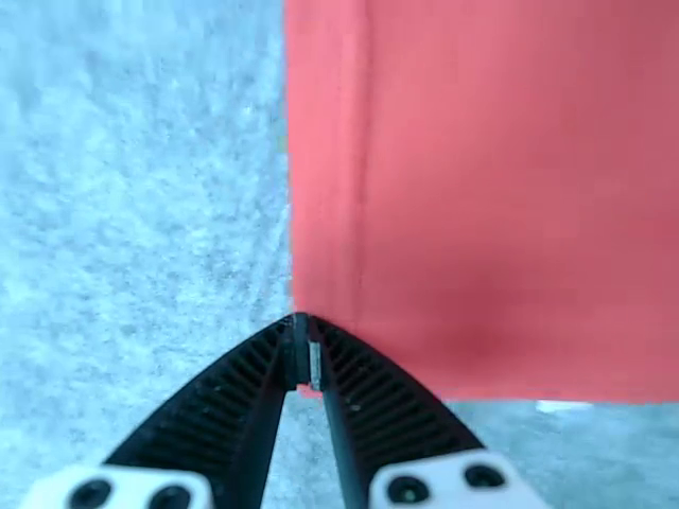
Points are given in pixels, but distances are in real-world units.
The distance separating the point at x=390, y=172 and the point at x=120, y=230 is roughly 7.4 cm.
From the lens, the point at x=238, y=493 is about 8.0 cm away.
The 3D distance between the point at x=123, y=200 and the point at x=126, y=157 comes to 1.2 cm.
